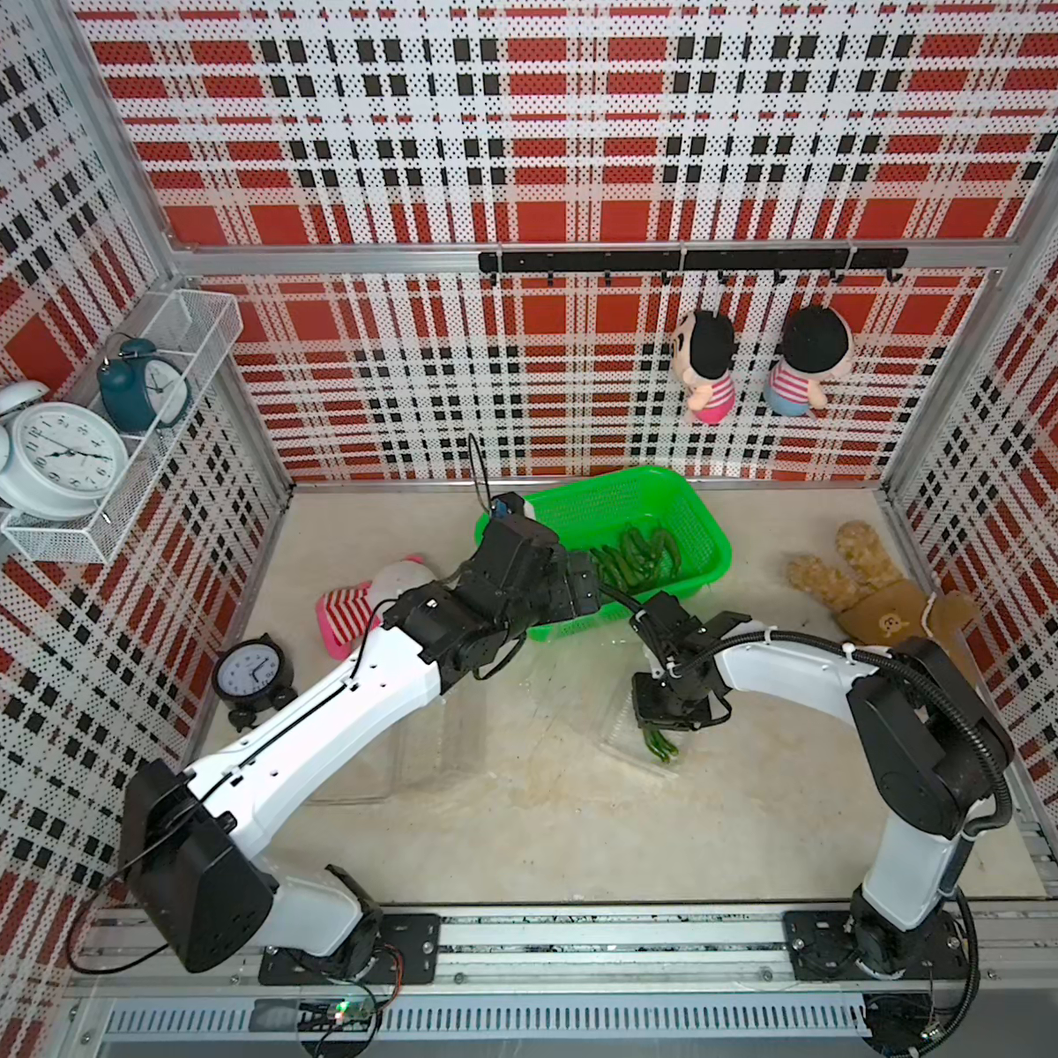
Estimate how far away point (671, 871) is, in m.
0.814
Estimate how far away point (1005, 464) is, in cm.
97.8
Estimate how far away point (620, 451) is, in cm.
127.0
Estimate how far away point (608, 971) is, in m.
0.742
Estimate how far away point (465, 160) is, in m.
0.835
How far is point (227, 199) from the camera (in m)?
0.865
